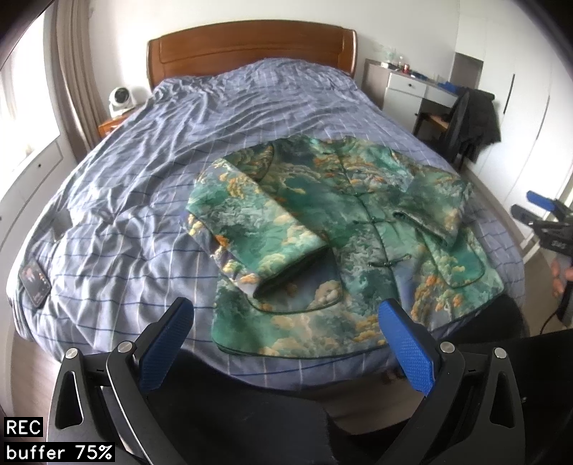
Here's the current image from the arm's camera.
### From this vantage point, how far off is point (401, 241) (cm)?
Roughly 35.8cm.

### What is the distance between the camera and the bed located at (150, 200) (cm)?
Looks like 46.1cm.

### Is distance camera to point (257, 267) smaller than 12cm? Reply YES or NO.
NO

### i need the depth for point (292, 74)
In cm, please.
Looks like 123.5cm.

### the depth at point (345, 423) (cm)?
That's 53.2cm.

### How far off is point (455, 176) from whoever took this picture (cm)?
43.4cm.

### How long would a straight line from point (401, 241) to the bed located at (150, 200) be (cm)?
Looks like 55.0cm.

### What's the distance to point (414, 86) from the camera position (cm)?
About 131.6cm from the camera.

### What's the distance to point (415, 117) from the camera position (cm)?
Depth: 156.0cm.

